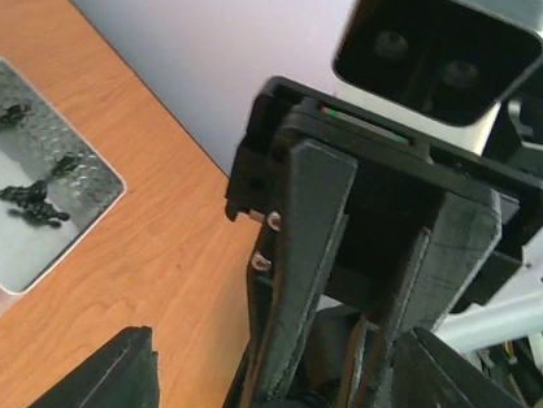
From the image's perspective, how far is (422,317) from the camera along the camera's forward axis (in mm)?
133

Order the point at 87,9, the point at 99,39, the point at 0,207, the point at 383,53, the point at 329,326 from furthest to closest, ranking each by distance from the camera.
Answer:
1. the point at 87,9
2. the point at 99,39
3. the point at 329,326
4. the point at 0,207
5. the point at 383,53

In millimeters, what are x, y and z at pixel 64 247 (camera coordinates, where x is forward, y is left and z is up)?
(456, 185, -39)

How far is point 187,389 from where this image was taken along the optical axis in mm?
483

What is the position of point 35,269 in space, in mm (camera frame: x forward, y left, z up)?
(423, 196, -54)

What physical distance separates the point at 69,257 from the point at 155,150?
0.210m

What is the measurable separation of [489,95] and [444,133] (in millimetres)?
50

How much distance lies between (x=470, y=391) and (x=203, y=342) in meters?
0.481

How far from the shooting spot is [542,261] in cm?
43.1

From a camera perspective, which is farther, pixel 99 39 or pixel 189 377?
pixel 99 39

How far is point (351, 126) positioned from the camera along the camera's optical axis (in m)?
0.160

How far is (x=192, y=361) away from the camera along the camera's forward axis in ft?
1.651

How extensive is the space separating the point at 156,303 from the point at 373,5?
0.439m

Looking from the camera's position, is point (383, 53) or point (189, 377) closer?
point (383, 53)

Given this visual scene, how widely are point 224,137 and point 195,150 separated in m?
0.087

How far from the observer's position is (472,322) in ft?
1.420

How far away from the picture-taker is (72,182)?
49.3cm

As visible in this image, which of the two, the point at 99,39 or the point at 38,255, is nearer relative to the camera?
the point at 38,255

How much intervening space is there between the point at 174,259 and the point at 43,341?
7.08 inches

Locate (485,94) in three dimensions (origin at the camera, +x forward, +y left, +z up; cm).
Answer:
(12.8, -5.5, 2.8)

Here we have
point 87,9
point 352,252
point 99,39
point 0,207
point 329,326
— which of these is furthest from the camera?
point 87,9

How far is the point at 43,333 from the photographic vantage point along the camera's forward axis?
404 mm

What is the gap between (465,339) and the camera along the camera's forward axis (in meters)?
0.437
